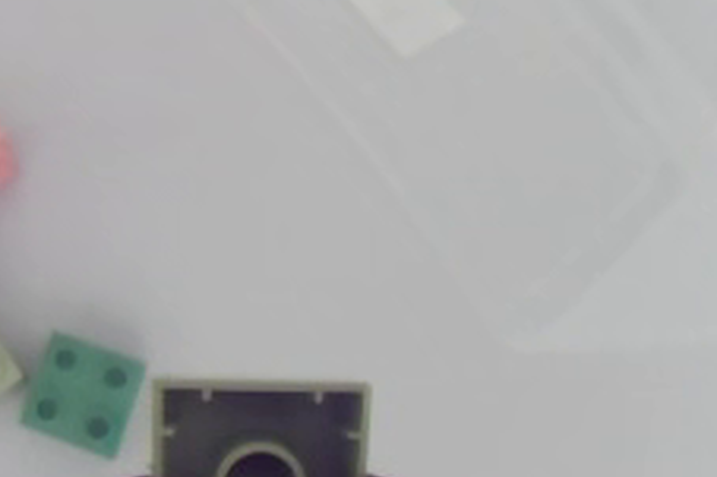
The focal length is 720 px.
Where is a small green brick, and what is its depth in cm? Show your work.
Position in the image: (83, 383)
Edges: (31, 378), (130, 411)
Size in pixels = √((130 − 31)² + (411 − 378)²) = 104 px
Physical size ≈ 3.2 cm
Distance = focal length × physical size ÷ size in pixels = 720 × 3.2 ÷ 104 = 22.2 cm
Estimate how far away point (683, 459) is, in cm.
26.1
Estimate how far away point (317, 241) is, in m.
0.25
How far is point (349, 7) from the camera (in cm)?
27.6
